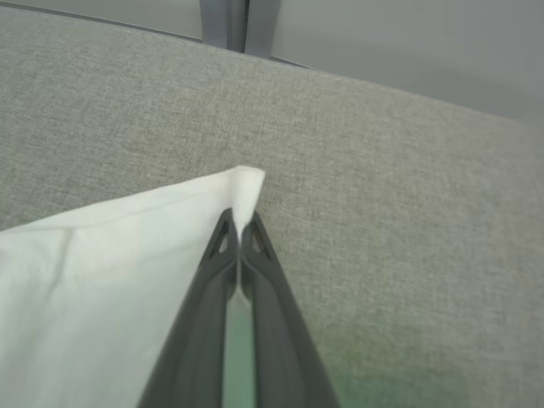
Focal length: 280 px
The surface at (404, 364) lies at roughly four inches from the camera.
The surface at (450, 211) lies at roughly five inches from the camera.
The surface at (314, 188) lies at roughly five inches from the camera.
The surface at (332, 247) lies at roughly five inches from the camera.
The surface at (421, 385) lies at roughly four inches from the camera.
